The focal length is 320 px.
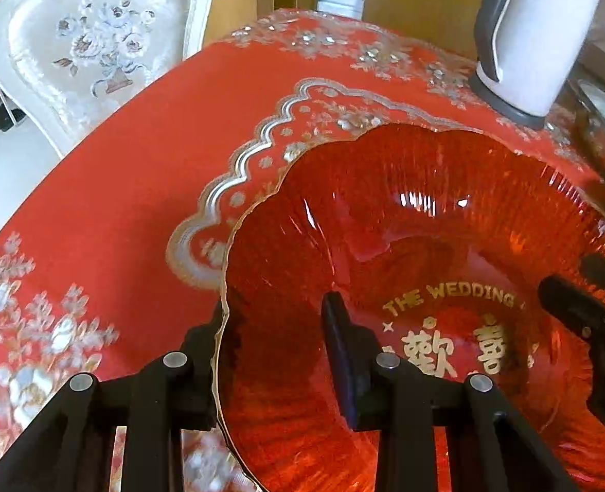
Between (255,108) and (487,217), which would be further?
(255,108)

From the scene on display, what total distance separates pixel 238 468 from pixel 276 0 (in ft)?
3.471

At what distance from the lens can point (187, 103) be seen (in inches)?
11.53

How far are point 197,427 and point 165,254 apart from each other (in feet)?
0.504

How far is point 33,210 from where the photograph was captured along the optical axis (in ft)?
0.679

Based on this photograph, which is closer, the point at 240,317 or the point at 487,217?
the point at 240,317

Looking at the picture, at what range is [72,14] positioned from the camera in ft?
1.139

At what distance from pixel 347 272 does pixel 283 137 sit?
16.6cm

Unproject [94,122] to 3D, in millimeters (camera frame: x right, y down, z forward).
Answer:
(-436, -258, 530)

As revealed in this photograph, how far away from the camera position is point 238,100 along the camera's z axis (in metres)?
0.299

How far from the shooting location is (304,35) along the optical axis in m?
0.411

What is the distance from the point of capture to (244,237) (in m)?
0.110

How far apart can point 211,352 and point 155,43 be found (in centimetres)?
67.7

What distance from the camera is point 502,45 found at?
0.289 meters

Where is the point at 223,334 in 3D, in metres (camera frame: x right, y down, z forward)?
(-0.023, 0.026, 0.087)

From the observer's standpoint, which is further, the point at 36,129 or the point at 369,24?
the point at 36,129

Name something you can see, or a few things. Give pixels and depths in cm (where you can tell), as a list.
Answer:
- white ornate chair (97, 43): 42.3 cm
- large red glass scalloped bowl (431, 260)

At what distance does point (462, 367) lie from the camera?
0.444ft
